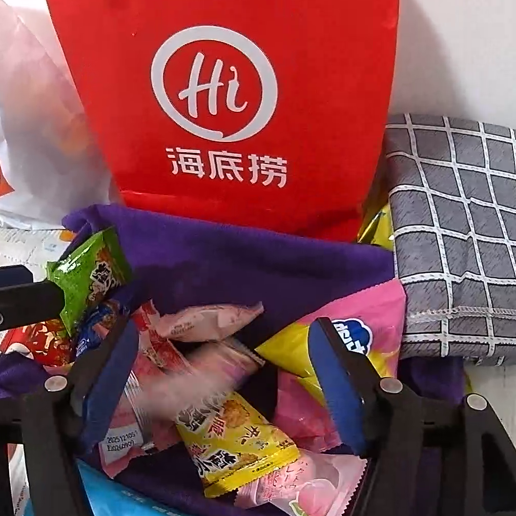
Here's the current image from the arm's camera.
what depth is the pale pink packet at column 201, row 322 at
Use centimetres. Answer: 20.6
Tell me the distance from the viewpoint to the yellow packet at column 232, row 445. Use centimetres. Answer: 14.7
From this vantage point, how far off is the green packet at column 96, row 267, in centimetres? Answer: 22.0
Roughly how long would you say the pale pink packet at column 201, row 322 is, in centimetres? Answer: 6.9
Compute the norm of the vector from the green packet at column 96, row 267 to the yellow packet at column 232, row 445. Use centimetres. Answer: 15.4
